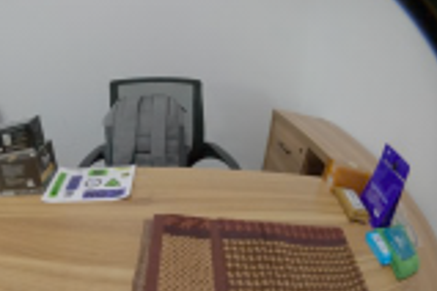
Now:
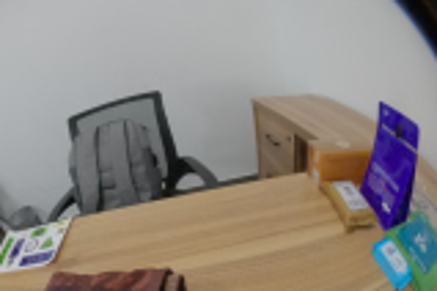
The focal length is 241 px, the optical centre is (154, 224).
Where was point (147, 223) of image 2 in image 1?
[210, 183]
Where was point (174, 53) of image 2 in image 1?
[211, 49]
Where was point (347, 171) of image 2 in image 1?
[353, 183]
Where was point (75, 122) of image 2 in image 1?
[116, 86]
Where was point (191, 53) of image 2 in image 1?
[226, 53]
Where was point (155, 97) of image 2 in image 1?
[195, 84]
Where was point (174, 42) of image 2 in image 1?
[214, 40]
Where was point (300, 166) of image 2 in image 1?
[306, 174]
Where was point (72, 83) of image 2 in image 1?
[110, 50]
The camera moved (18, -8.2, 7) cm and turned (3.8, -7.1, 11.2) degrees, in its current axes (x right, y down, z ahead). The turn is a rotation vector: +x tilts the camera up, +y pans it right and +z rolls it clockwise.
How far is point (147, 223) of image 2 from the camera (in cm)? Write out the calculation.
In image 1: (210, 183)
Lens distortion: small
Without the rotation = (210, 183) rotated by (-3.8, 7.1, -11.2) degrees = (234, 185)
Parallax in x = 234 - 147 = 87 px
Pixels from centre = 234 - 154 = 80 px
Depth = (focal length * move right - pixels from centre * move ahead) / parallax = (241 * 18 - 80 * 7) / 87 = (4338 - 560) / 87 = 3778 / 87 = 43.4 cm
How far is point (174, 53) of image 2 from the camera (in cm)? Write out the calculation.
In image 1: (211, 49)
Lens distortion: too large to triangulate
Depth: about 116.5 cm
